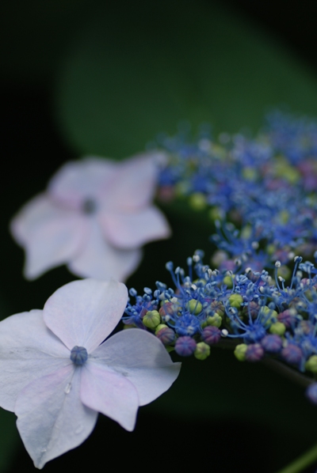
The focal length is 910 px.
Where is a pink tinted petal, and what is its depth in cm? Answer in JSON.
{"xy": [53, 415], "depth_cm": 16.0}
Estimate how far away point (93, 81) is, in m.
0.264
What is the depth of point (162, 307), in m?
0.165
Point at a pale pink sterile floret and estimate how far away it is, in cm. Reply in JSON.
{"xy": [93, 217], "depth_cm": 23.2}
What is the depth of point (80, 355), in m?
0.162
